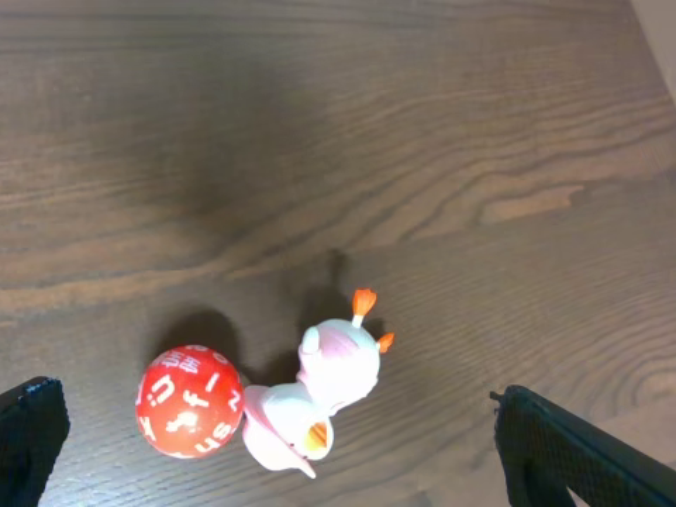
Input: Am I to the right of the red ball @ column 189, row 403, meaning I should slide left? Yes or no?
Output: Yes.
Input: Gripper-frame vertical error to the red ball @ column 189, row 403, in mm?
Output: 106 mm down.
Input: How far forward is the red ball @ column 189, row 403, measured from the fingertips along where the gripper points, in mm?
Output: About 118 mm.
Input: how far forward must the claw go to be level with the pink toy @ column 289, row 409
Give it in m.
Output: About 0.139 m.
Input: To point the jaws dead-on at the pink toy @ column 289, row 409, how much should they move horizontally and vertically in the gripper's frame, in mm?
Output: 8 mm right and 130 mm down.
